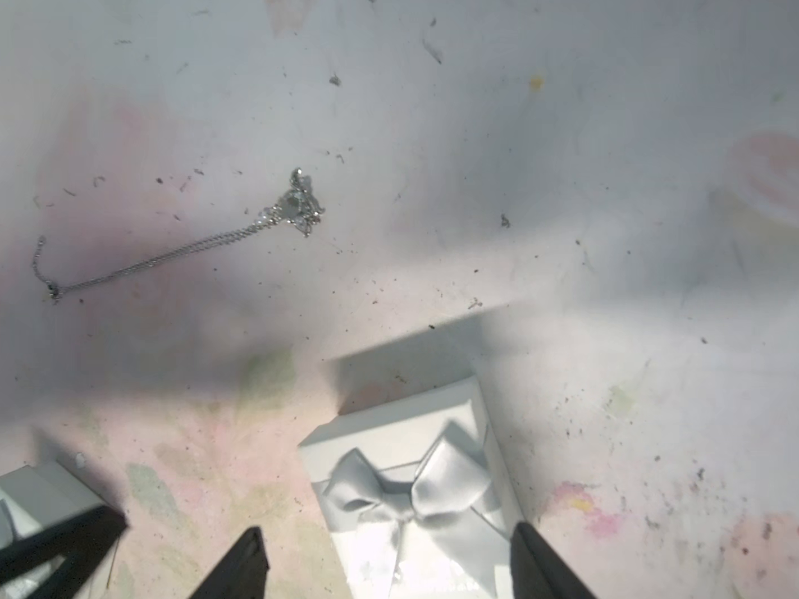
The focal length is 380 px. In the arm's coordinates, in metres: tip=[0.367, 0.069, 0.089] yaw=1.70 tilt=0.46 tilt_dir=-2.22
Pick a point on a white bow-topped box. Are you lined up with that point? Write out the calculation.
White bow-topped box: at (405, 465)
Spot straight below the gripper: (418, 466)
Offset right in the picture ≈ -0.005 m
Offset up in the picture ≈ -0.002 m
Picture right, in the arm's axes = (cos(yaw), sin(yaw)) = (cos(1.70), sin(1.70)) = (-0.129, 0.992)
Picture up, in the arm's axes = (-sin(yaw), cos(yaw)) = (-0.992, -0.129)
Move = offset right × picture right + offset up × picture up = -0.005 × (-0.129, 0.992) + (-0.002) × (-0.992, -0.129) = (0.003, -0.005) m
Goal = tip + move = (0.367, 0.069) + (0.003, -0.005) = (0.370, 0.064) m
Distance to move = √(0.003² + (-0.005)²) = 0.006 m
Lined up (within 0.02 m)? 0.006 < 0.02, so yes
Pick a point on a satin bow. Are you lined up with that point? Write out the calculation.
Satin bow: at (432, 503)
Spot straight below the gripper: (418, 466)
Offset right in the picture ≈ 0.006 m
Offset up in the picture ≈ -0.012 m
Picture right, in the arm's axes = (cos(yaw), sin(yaw)) = (cos(1.70), sin(1.70)) = (-0.129, 0.992)
Picture up, in the arm's axes = (-sin(yaw), cos(yaw)) = (-0.992, -0.129)
Move = offset right × picture right + offset up × picture up = 0.006 × (-0.129, 0.992) + (-0.012) × (-0.992, -0.129) = (0.011, 0.007) m
Goal = tip + move = (0.367, 0.069) + (0.011, 0.007) = (0.378, 0.076) m
Distance to move = √(0.011² + 0.007²) = 0.013 m
Lined up (within 0.02 m)? 0.013 < 0.02, so yes
